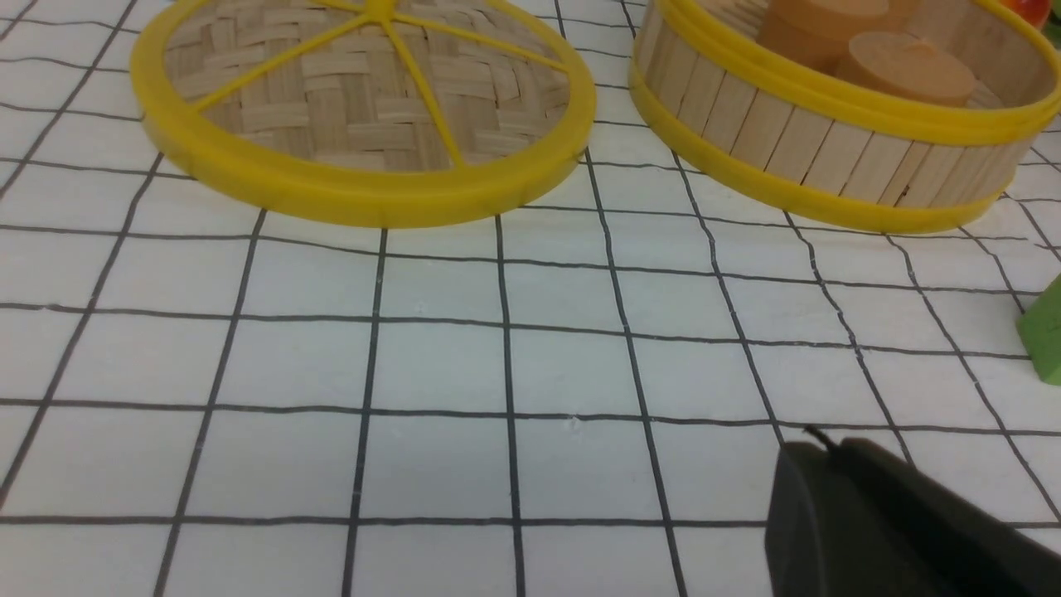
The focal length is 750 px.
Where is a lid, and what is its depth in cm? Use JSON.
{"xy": [364, 107], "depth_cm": 31.6}
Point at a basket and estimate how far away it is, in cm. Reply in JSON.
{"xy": [837, 142], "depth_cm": 33.8}
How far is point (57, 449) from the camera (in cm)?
21.3
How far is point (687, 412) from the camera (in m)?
0.264
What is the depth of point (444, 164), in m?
0.311
